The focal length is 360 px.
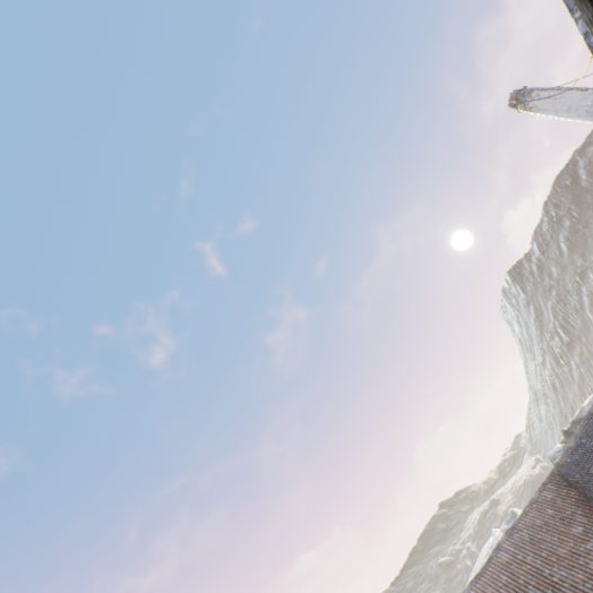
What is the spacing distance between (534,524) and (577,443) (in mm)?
4327

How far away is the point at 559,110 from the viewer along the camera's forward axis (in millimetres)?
11217

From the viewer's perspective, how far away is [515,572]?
15242 mm

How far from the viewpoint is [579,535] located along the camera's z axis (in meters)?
14.9

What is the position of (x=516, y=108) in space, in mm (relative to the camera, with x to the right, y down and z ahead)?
(7419, -6307, 12296)

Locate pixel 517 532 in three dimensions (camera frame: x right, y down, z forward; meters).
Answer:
(10.42, 11.14, 16.75)

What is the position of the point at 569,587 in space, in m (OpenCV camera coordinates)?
(10.37, 11.07, 13.44)

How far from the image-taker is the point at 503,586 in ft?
49.1

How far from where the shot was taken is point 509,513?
32.9m

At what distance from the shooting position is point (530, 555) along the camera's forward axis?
50.8 feet

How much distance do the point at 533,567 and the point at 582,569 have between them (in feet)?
5.98

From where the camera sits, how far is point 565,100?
11.0 meters

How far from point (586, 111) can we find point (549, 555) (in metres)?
17.0

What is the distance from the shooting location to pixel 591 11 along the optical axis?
569cm

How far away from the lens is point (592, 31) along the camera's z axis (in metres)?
5.59

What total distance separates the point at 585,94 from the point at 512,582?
18400 millimetres
